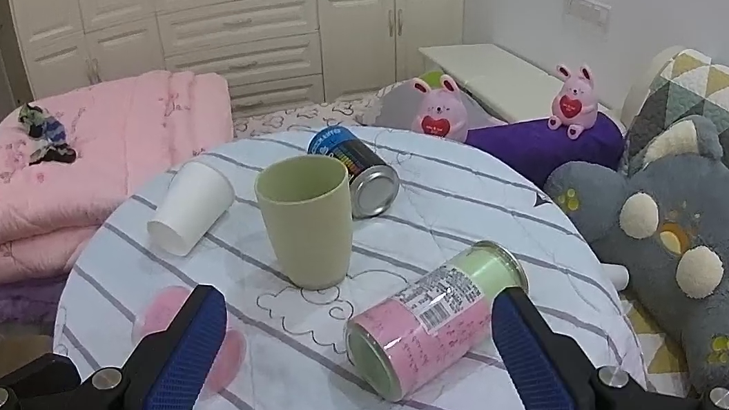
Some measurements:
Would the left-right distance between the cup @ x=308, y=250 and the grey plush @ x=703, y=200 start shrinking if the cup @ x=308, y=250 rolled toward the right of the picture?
Yes.
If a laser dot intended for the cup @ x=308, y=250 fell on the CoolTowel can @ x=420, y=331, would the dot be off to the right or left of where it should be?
Right.
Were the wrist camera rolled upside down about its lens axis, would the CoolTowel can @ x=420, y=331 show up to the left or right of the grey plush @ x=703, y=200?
Right.
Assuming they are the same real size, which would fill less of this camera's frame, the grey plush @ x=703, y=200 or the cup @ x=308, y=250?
The grey plush.
